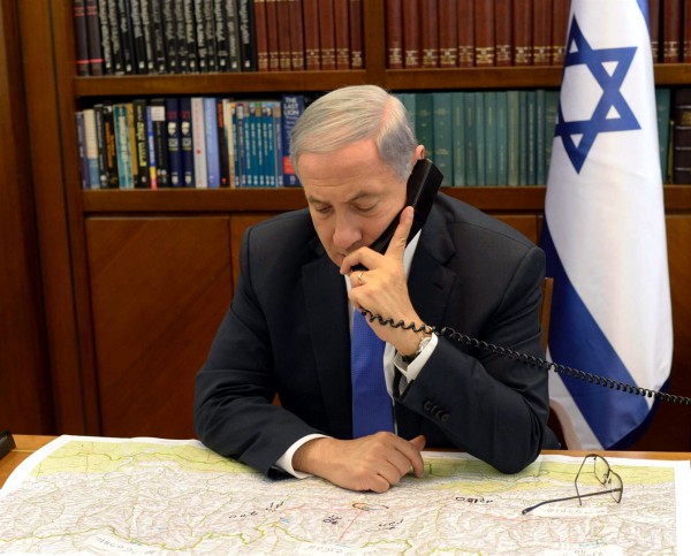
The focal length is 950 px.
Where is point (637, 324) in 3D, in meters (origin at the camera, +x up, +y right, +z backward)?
(-0.14, 0.86, -2.79)

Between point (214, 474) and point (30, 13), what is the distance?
2239 millimetres

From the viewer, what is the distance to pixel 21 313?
3.43m

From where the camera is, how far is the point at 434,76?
10.3 feet

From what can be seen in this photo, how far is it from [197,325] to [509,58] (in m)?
1.43

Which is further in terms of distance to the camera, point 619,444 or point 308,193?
point 619,444

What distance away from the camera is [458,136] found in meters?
3.16

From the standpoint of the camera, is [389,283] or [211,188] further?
[211,188]

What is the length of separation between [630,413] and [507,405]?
1.30 meters

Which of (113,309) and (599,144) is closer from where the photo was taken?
(599,144)

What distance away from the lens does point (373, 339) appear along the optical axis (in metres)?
1.87

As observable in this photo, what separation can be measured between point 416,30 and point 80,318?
5.19 feet

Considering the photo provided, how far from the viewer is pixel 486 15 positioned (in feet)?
10.0

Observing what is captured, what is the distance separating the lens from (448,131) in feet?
10.4

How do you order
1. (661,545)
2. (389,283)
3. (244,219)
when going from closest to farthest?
(661,545), (389,283), (244,219)

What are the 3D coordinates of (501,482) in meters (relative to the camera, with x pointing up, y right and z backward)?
(-0.33, 0.25, -1.54)

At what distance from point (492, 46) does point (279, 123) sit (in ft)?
2.47

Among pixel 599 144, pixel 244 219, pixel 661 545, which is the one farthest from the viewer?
pixel 244 219

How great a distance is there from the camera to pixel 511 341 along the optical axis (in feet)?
5.82

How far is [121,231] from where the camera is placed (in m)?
3.39

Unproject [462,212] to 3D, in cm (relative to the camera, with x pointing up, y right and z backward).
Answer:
(13, 24, -195)

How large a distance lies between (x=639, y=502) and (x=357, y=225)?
0.67 meters

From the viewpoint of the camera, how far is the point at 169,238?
336cm
